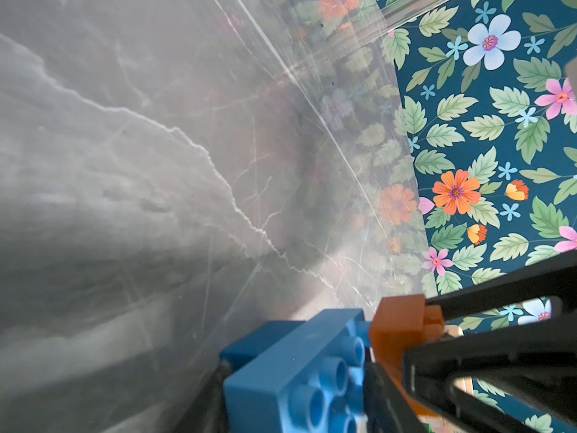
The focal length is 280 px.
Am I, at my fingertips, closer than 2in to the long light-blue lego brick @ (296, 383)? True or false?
true
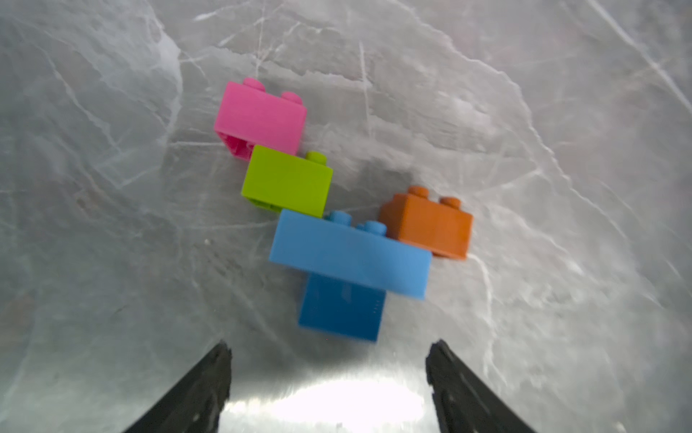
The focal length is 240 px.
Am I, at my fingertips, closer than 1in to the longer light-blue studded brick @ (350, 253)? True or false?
false
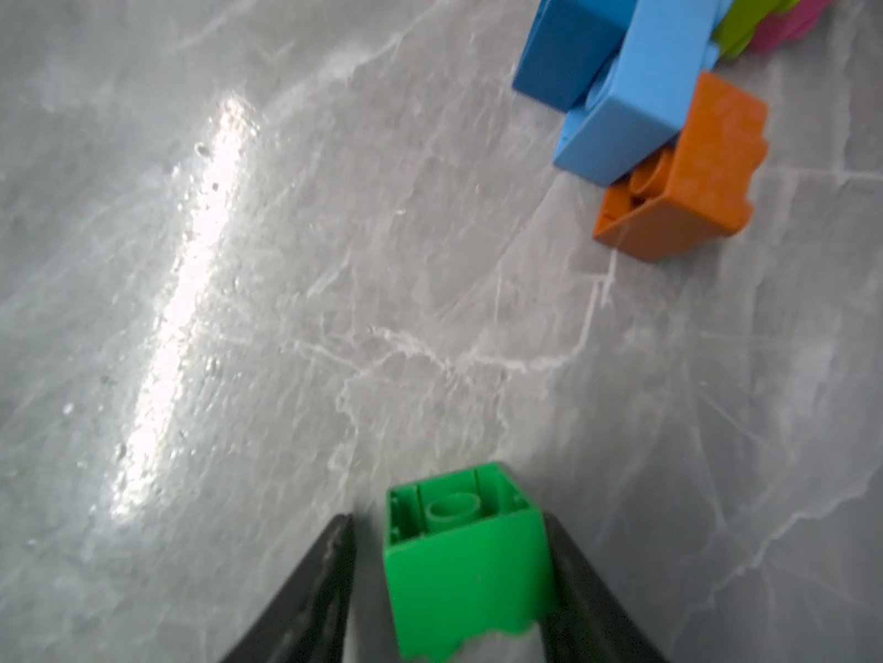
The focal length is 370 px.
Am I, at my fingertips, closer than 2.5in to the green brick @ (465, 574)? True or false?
true
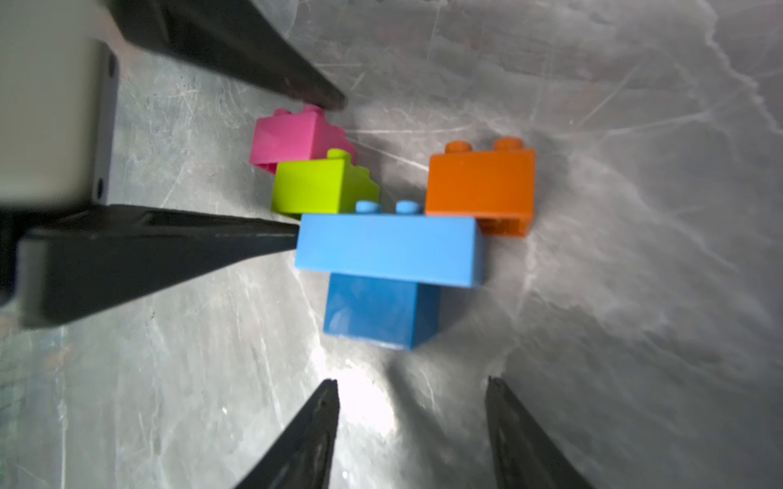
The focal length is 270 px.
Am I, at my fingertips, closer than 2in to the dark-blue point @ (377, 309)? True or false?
true
